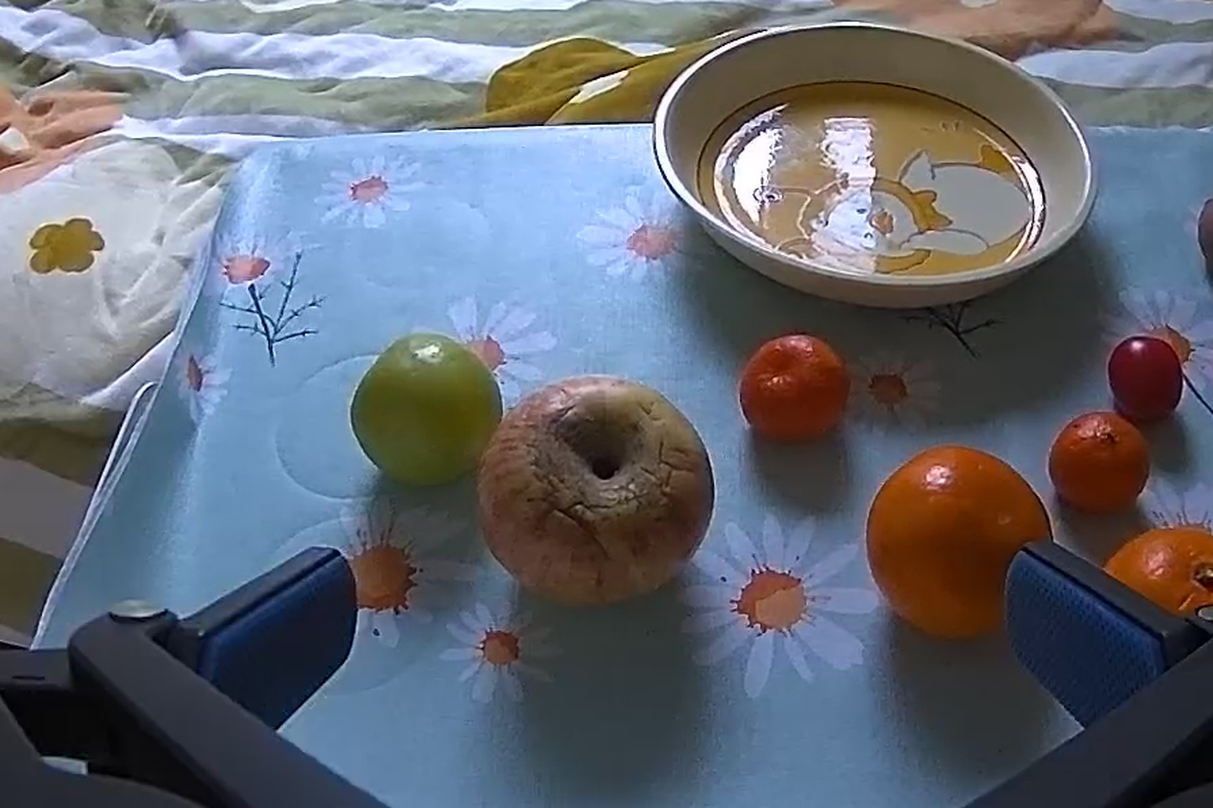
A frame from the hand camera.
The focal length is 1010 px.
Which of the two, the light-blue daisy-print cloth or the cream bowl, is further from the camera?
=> the cream bowl
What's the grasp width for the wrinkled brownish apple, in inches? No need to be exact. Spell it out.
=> three inches
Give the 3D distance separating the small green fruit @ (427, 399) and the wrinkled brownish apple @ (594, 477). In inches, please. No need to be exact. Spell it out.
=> three inches
